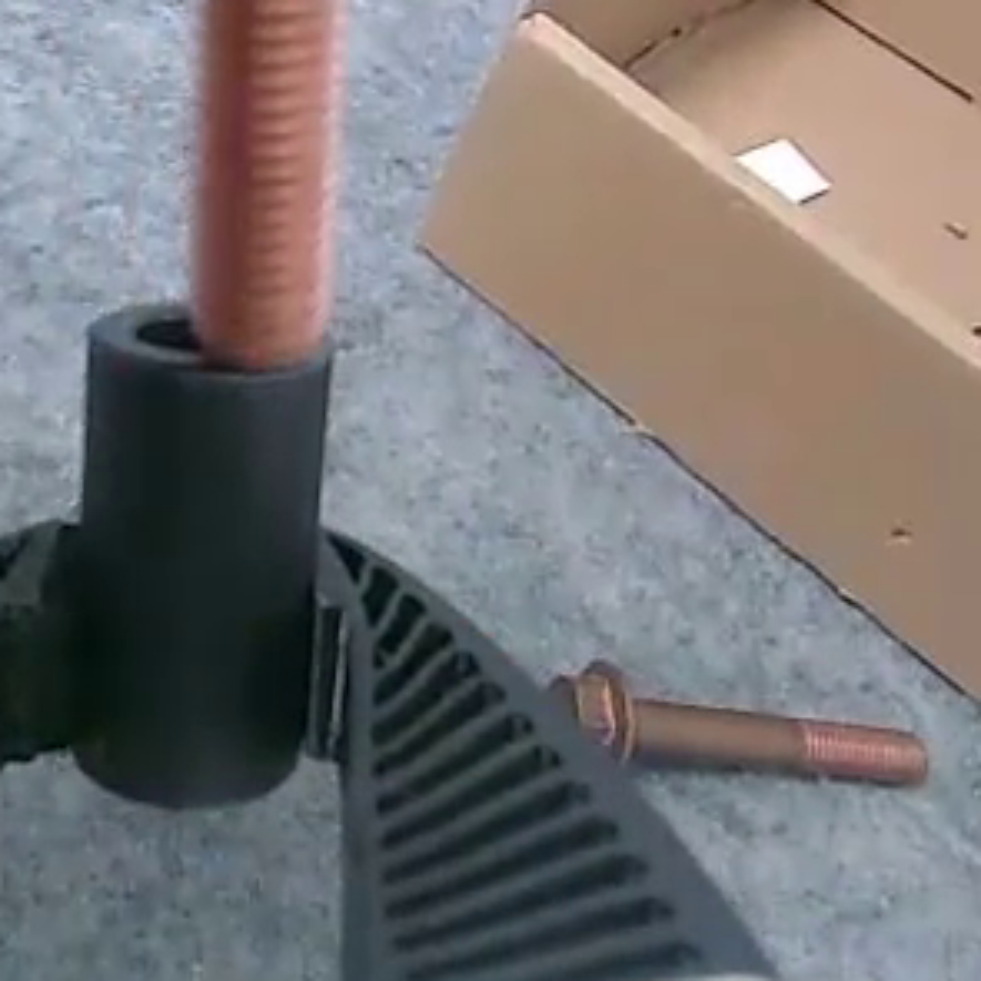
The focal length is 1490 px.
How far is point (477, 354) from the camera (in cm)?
32.7
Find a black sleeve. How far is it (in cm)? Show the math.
Pixel: (201, 553)
Endpoints: (63, 544), (314, 572)
Apparent size = sqrt((314 - 63)**2 + (572 - 544)**2) = 253 px
Real size ~ 2.1 cm
Distance = focal length * real size / apparent size = 1490 * 2.1 / 253 = 12.4 cm
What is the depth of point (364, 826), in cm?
9.4
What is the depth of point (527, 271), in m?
0.324
